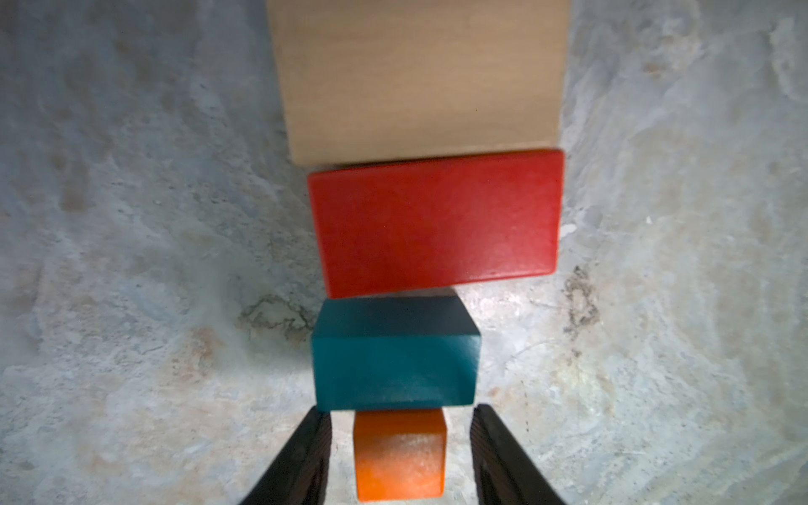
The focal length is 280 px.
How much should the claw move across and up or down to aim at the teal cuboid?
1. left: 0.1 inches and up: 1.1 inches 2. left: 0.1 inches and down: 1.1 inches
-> 1. left: 0.1 inches and up: 1.1 inches
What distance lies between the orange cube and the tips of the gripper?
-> 0.4 inches
